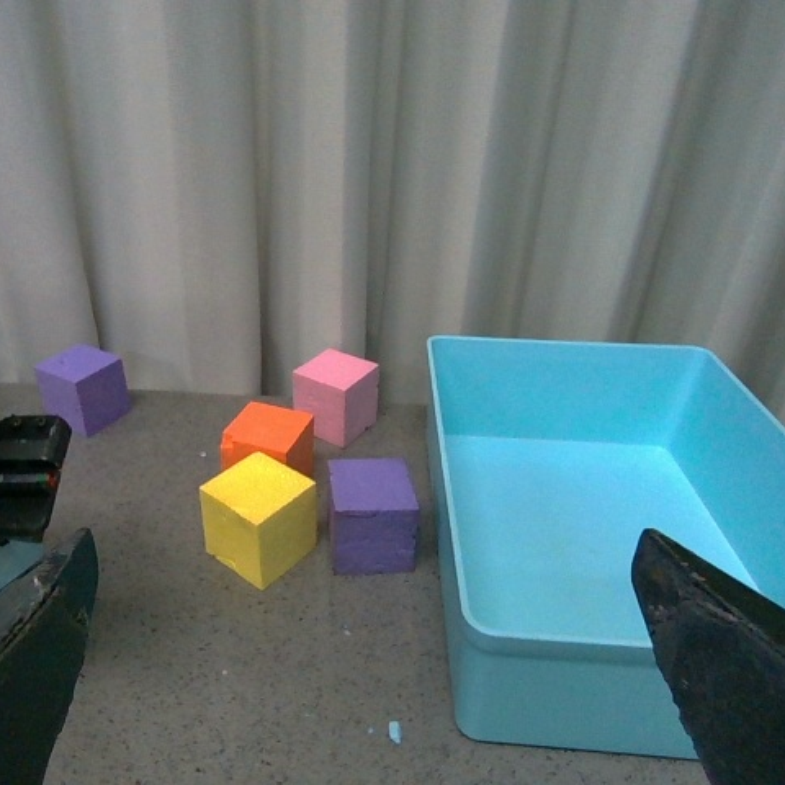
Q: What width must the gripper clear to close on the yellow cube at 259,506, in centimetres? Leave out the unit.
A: 9.2
